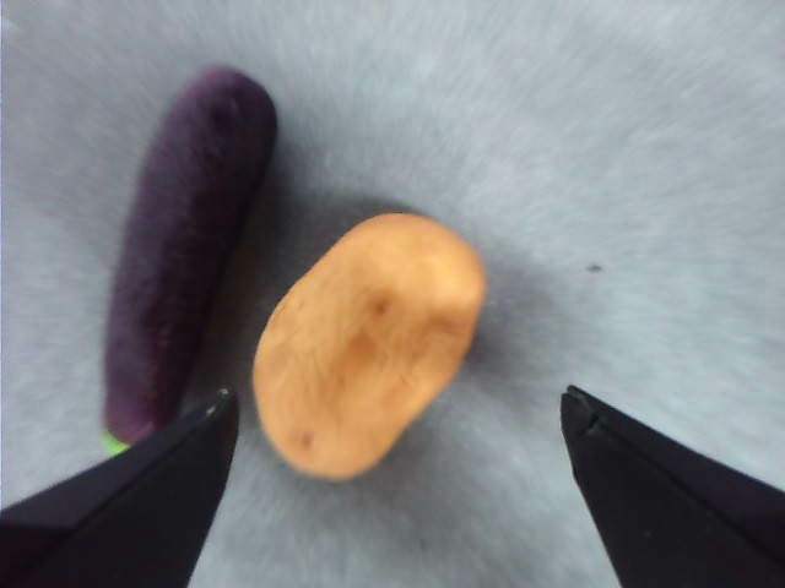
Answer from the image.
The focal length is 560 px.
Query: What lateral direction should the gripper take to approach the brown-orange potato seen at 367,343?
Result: Left
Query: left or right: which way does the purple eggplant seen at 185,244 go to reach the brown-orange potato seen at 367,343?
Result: Right
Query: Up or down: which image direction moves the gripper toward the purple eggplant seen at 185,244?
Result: Up
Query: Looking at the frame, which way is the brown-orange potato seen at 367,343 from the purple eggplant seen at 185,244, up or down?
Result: Down
